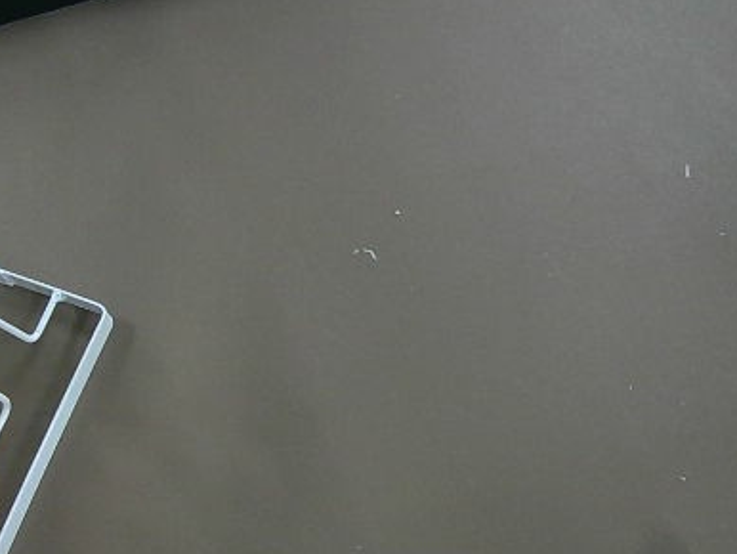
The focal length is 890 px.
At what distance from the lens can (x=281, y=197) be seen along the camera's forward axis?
44.4cm

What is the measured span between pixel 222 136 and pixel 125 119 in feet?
0.171

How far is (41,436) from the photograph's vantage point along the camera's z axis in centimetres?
39.3

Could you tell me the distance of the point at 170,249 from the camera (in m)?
0.432

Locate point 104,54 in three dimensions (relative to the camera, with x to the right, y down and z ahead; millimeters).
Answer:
(-141, -118, 475)

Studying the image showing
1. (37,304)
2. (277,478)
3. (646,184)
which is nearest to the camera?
(277,478)

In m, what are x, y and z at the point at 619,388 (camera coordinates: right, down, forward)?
(0.114, 0.051, 0.410)

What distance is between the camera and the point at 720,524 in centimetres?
38.8

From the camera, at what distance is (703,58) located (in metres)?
0.483

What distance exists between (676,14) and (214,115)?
0.826ft

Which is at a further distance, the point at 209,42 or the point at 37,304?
the point at 209,42

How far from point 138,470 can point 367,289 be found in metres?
0.136

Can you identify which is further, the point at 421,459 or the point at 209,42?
the point at 209,42

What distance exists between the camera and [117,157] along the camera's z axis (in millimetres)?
451

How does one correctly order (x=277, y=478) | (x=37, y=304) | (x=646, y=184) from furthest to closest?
(x=646, y=184) → (x=37, y=304) → (x=277, y=478)

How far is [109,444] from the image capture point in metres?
0.393

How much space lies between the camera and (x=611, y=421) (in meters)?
0.405

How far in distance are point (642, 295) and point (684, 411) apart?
5.8cm

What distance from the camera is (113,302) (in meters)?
0.420

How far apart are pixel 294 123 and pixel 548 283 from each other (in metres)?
0.152

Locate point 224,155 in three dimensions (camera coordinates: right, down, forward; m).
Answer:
(-0.073, -0.061, 0.453)

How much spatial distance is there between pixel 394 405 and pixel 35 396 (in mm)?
166

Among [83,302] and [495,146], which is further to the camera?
[495,146]
